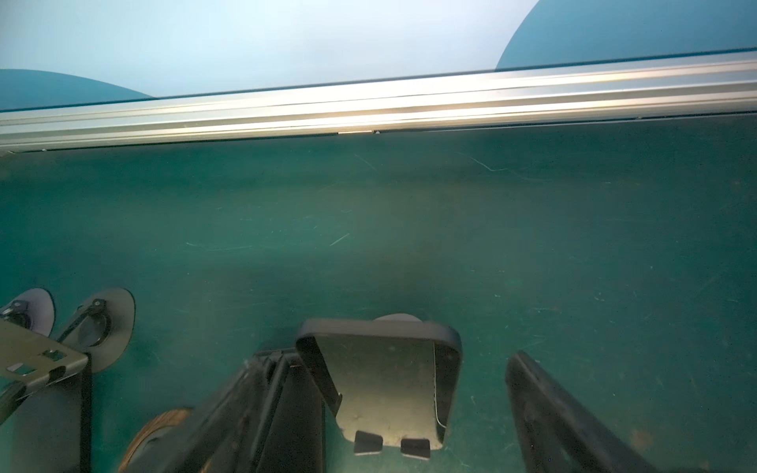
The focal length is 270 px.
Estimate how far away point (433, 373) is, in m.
0.118
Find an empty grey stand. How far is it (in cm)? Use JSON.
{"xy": [389, 389], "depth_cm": 13.4}
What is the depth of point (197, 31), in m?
0.244
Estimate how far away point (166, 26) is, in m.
0.241
